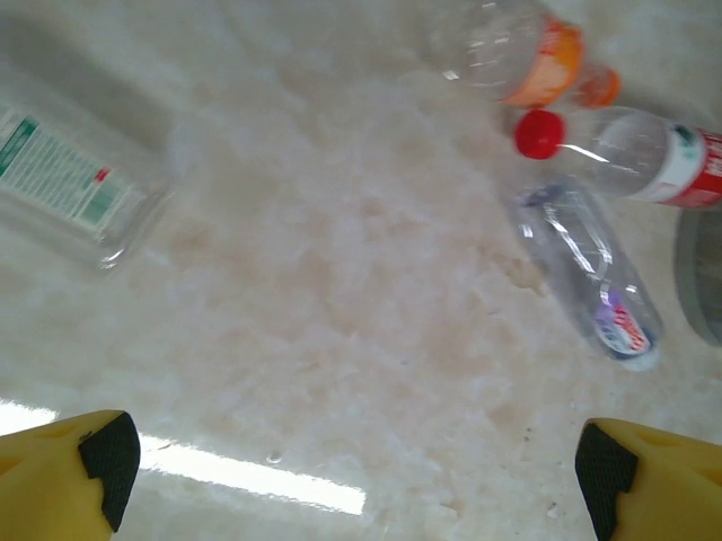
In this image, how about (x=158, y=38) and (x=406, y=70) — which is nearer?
(x=158, y=38)

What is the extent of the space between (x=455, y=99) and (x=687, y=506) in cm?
29.3

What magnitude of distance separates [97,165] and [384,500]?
28.1 centimetres

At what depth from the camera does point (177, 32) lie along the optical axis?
24.1cm

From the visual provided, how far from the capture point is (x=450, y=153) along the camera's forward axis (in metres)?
0.314

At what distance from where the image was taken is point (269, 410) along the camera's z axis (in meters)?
0.280

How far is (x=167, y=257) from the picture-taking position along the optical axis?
0.249m

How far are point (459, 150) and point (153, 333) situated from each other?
234 millimetres

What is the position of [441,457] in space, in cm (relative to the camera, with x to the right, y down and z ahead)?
(6.7, 13.9, 33.6)

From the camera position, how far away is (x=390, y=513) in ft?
1.059

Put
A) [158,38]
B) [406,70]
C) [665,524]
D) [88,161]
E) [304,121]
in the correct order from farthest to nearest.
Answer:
[406,70]
[304,121]
[158,38]
[88,161]
[665,524]

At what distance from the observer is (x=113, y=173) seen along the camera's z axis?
18.2 cm

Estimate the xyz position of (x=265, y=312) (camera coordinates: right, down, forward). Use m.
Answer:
(-0.054, 0.024, 0.274)

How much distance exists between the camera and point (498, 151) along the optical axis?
0.330 m

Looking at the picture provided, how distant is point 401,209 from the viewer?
303 mm

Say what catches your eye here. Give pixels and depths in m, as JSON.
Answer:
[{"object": "green-and-white label", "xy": [62, 182], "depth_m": 0.176}]

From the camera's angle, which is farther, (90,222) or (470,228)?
(470,228)

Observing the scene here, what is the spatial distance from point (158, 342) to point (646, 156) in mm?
350
